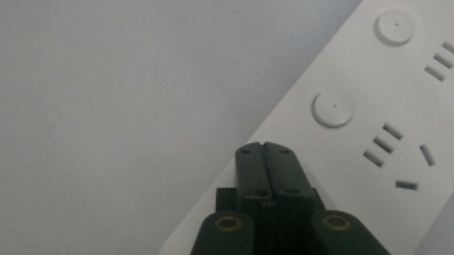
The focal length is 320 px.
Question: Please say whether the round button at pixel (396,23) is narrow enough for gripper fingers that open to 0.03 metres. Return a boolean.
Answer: true

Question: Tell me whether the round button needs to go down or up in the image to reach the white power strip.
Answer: down

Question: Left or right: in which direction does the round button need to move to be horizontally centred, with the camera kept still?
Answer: left

